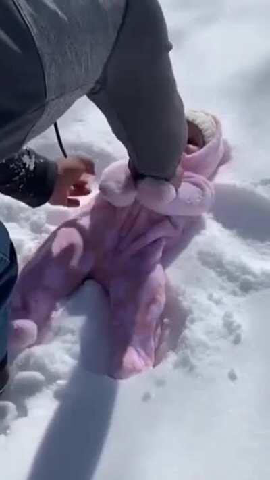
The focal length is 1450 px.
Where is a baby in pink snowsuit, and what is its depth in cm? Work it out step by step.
Position in the image: (121, 253)
Endpoints: (23, 346), (220, 125)
Apparent span = √((220 - 23)² + (346 - 125)²) = 296 px
Real span ≈ 68.0 cm
Depth = focal length × real span / apparent span = 1450 × 68.0 / 296 = 333.1 cm
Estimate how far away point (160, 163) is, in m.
3.26
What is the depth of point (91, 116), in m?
3.88
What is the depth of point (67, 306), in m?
3.26
